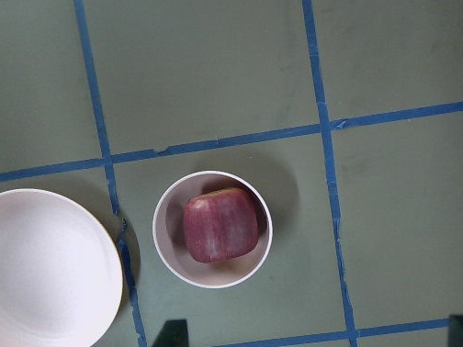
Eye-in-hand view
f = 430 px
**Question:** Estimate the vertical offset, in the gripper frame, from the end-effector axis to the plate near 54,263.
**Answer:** Down: 78 mm

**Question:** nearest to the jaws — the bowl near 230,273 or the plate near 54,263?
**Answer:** The bowl

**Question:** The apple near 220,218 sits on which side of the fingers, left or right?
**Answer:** Left

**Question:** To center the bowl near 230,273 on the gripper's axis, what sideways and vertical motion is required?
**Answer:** Left: 70 mm / down: 73 mm

